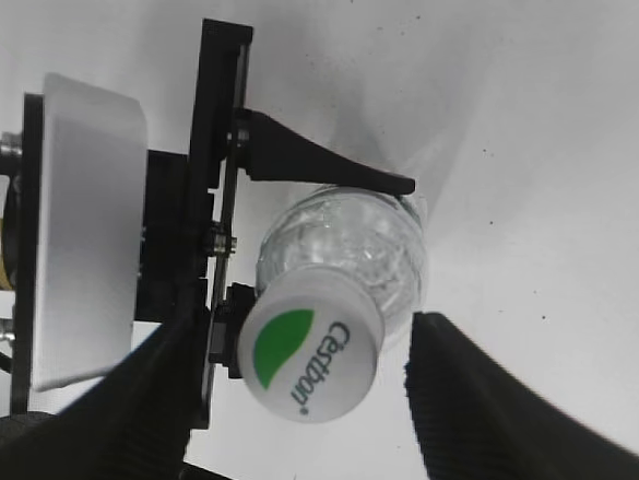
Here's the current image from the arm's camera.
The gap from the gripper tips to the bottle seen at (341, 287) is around 2 centimeters.
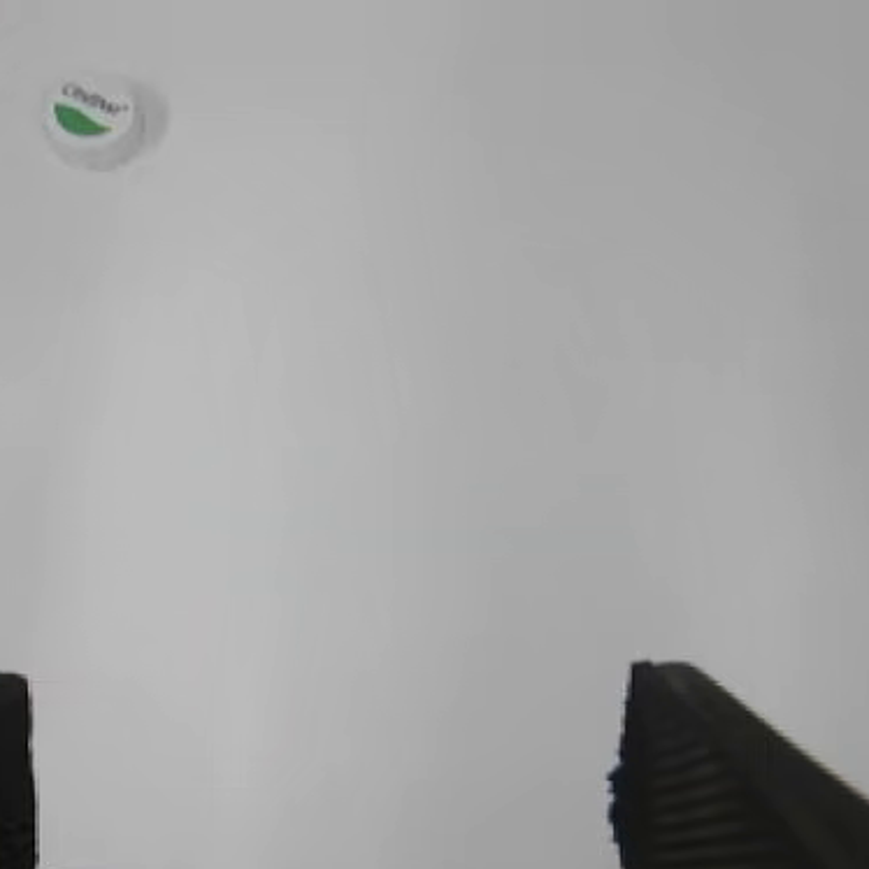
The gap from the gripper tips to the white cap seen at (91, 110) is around 34 centimeters.
